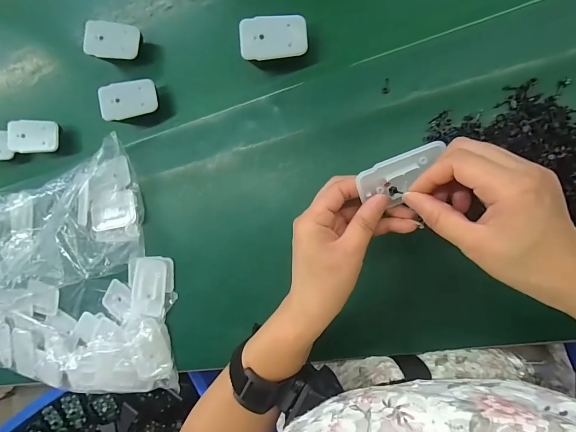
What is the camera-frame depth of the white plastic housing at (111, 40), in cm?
41.2
